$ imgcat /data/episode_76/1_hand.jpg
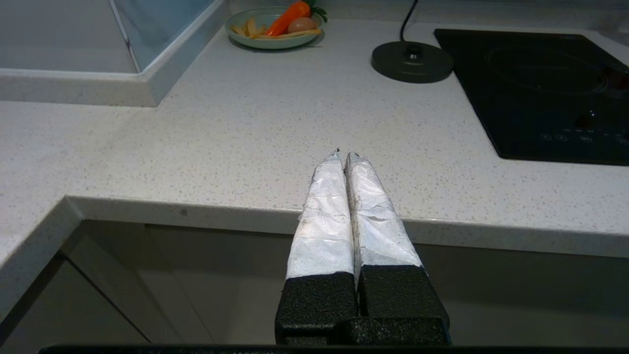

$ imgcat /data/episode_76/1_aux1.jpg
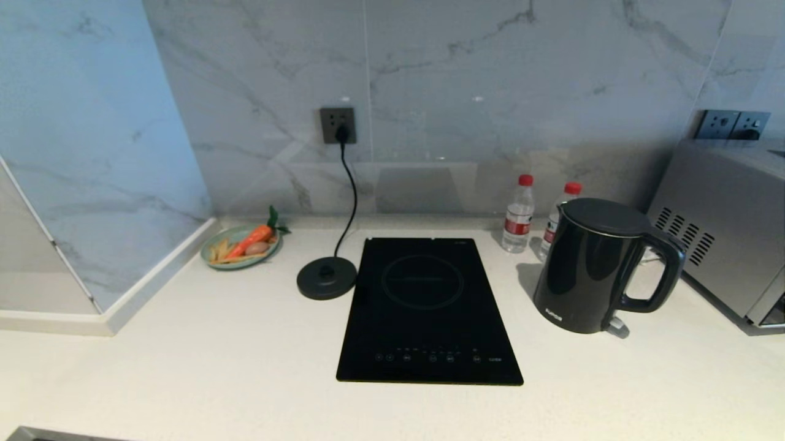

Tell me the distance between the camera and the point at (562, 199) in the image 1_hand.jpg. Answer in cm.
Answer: Depth: 33.5 cm.
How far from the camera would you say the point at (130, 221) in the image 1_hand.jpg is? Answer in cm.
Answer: I'd say 35.7 cm.
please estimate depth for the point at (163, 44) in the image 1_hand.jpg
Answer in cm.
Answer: 49.3 cm or so.
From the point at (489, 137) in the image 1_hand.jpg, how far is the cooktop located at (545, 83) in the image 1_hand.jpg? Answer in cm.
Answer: My estimate is 19.8 cm.
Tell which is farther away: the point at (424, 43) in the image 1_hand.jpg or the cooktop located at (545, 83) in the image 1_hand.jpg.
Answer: The point at (424, 43) in the image 1_hand.jpg sits farther back.
